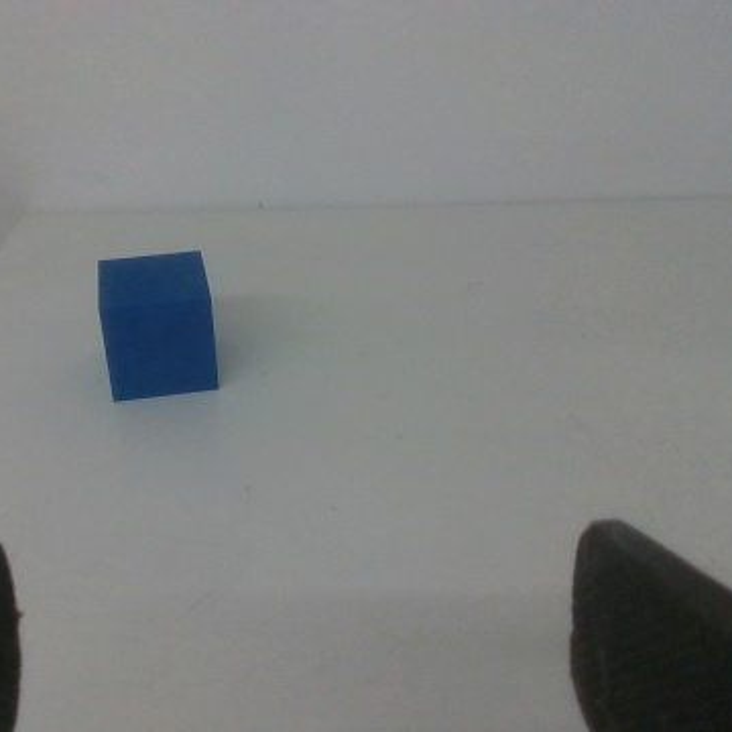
<question>Can you confirm whether the gripper is to the right of the blue cube at (157, 306)?</question>
<answer>yep</answer>
<question>Is it true that advancing the gripper 23 inches would make its fingertips overshoot the blue cube at (157, 306)?</question>
<answer>yep</answer>
